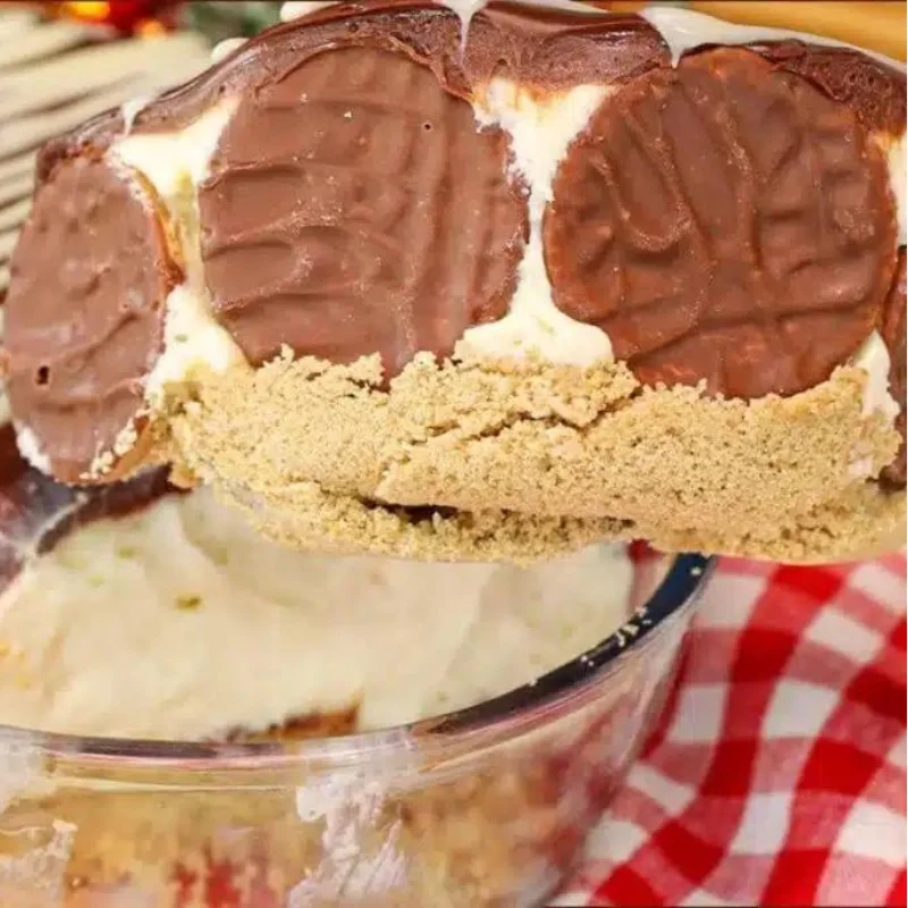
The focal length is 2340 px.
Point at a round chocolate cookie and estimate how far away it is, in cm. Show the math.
Location: (724, 227)
Opposite edges: (574, 143), (876, 314)
Apparent size = sqrt((876 - 574)^2 + (314 - 143)^2) = 347 px
Real size ≈ 5.9 cm
Distance = focal length * real size / apparent size = 2340 * 5.9 / 347 = 39.8 cm
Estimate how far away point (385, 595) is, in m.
0.494
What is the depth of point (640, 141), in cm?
39.3
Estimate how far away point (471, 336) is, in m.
0.399
